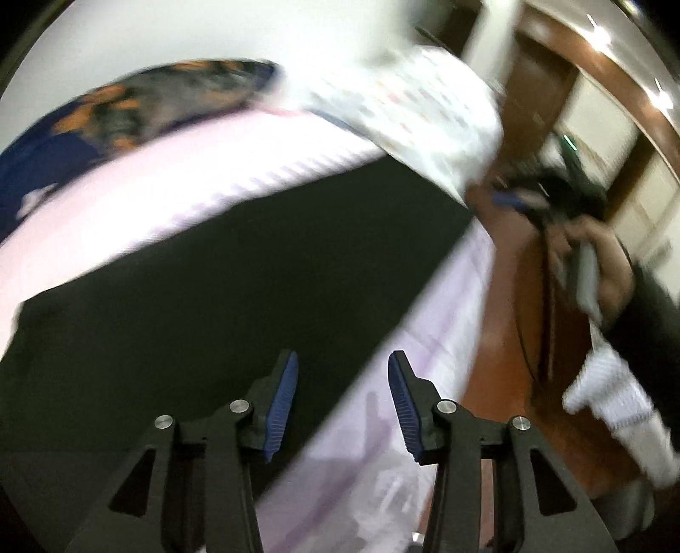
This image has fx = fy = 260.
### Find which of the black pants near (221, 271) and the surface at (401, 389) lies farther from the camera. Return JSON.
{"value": "black pants near (221, 271)"}

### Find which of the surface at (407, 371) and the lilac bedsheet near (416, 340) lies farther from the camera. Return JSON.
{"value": "lilac bedsheet near (416, 340)"}

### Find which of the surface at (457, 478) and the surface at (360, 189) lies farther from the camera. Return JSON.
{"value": "surface at (360, 189)"}

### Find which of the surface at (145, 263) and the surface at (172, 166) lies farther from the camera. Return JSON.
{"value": "surface at (172, 166)"}

